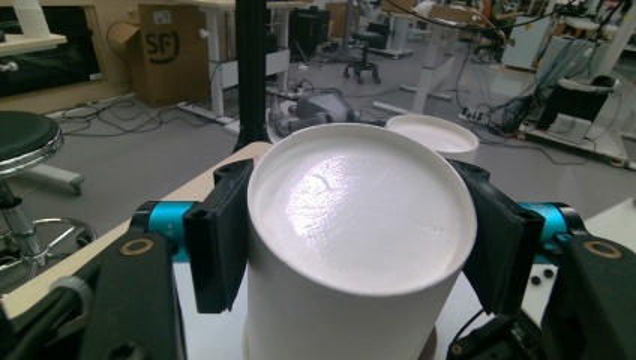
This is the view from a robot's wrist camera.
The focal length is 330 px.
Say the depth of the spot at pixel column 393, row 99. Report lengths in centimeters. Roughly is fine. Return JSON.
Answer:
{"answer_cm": 286}
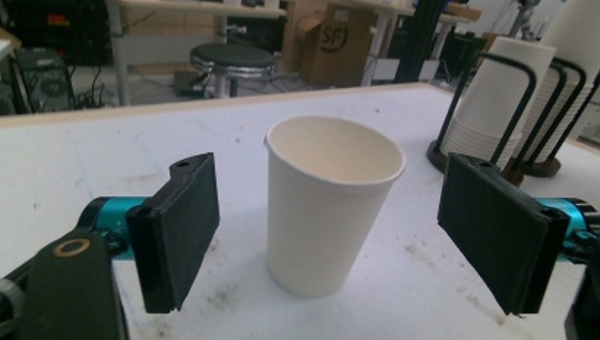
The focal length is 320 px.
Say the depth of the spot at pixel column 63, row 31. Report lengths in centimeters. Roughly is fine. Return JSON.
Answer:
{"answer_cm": 190}
